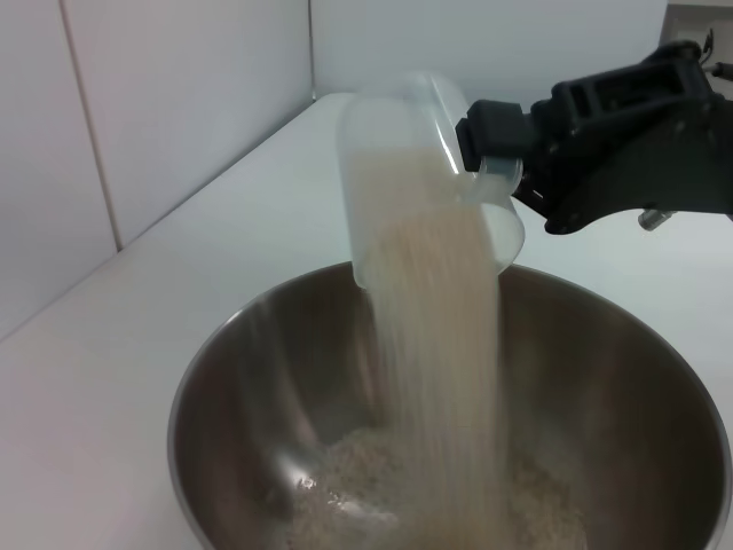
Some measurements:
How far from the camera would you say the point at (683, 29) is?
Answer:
It's about 1.424 m away.
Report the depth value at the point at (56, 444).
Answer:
Looks like 0.392 m.
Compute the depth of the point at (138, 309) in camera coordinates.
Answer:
Depth: 0.491 m.
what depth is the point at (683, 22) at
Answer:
Around 1.416 m.
